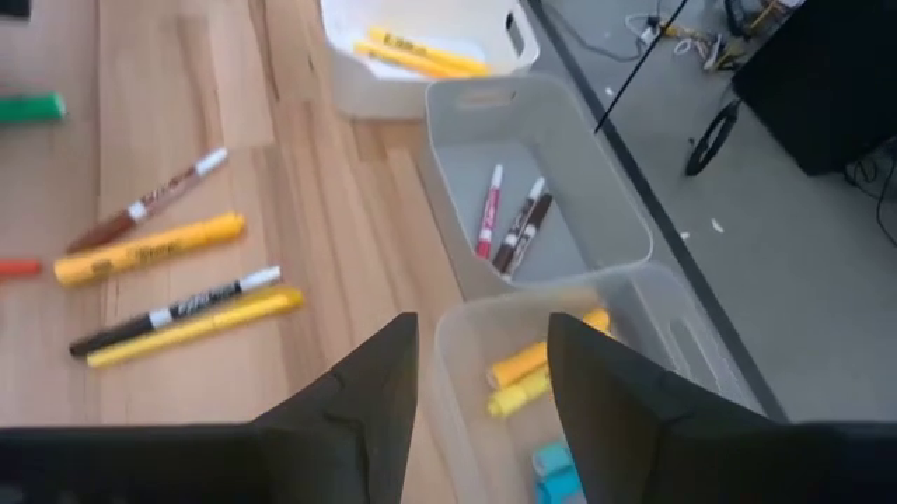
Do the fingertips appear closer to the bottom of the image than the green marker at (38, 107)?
yes
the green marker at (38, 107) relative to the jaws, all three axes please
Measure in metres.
left 0.334 metres / up 0.040 metres / forward 0.280 metres
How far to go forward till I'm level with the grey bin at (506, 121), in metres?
0.364 metres
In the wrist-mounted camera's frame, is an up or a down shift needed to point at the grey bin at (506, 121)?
up
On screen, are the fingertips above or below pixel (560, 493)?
above
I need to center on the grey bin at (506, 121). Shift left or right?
right
